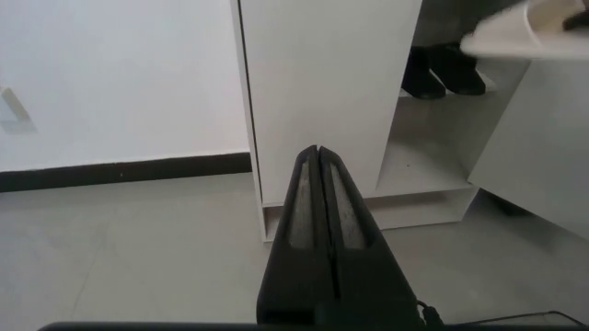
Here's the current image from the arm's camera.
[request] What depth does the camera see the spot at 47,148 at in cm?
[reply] It's 74.7 cm away.
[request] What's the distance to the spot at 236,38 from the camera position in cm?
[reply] I'd say 37.4 cm.
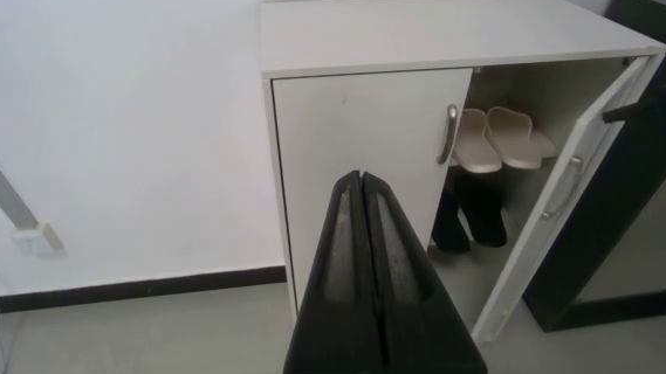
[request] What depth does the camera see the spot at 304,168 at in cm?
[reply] It's 48.8 cm away.
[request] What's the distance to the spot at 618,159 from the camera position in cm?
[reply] I'd say 70.2 cm.
